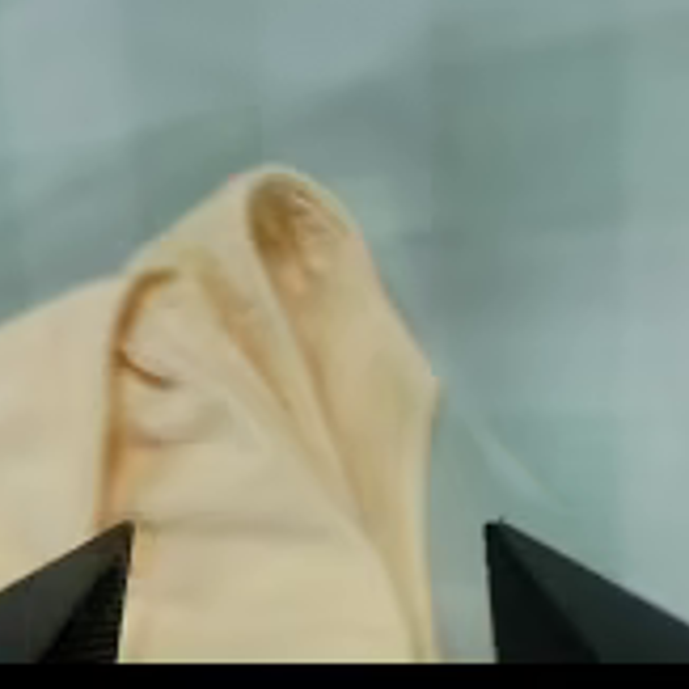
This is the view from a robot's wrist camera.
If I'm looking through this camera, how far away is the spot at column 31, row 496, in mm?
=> The spot at column 31, row 496 lies at roughly 261 millimeters from the camera.
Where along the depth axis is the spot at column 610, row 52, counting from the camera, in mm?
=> The image puts the spot at column 610, row 52 at a depth of 194 millimeters.
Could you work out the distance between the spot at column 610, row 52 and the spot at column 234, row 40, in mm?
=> Taking depth into account, the spot at column 610, row 52 and the spot at column 234, row 40 are 86 millimeters apart.
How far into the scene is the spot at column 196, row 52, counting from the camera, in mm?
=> From where the picture was taken, the spot at column 196, row 52 is about 233 millimeters away.
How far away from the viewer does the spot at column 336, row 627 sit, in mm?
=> The spot at column 336, row 627 is at a depth of 227 millimeters.
